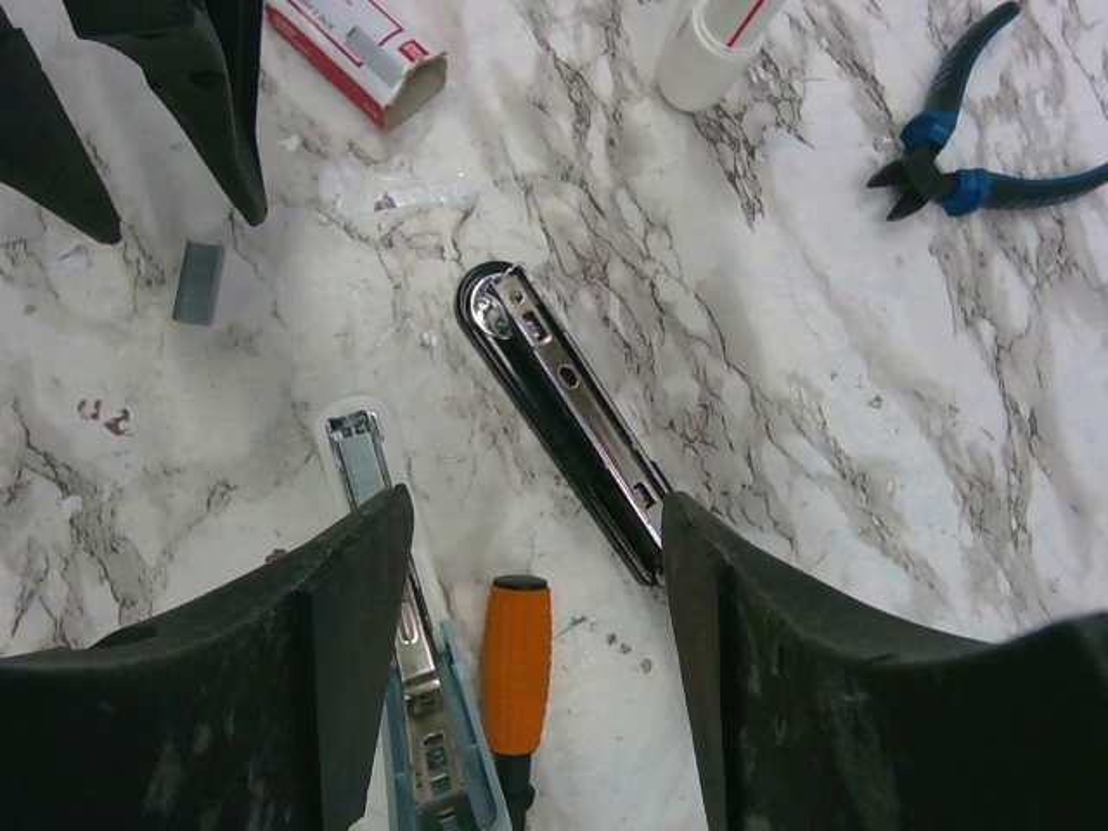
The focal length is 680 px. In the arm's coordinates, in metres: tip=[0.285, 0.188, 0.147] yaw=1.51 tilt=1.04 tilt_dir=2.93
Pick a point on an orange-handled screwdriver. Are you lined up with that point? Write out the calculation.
Orange-handled screwdriver: at (516, 618)
Spot straight below the gripper: (470, 519)
Error right in the picture ≈ 0.014 m
Error up in the picture ≈ -0.037 m
Picture right, in the arm's axes = (cos(yaw), sin(yaw)) = (cos(1.51), sin(1.51)) = (0.061, 0.998)
Picture up, in the arm's axes = (-sin(yaw), cos(yaw)) = (-0.998, 0.061)
Move = error right × picture right + error up × picture up = 0.014 × (0.061, 0.998) + (-0.037) × (-0.998, 0.061) = (0.038, 0.012) m
Target = tip + move = (0.285, 0.188) + (0.038, 0.012) = (0.323, 0.200) m
Length of the move = √(0.038² + 0.012²) = 0.040 m
Lined up (within 0.02 m)? 0.040 ≥ 0.02, so no
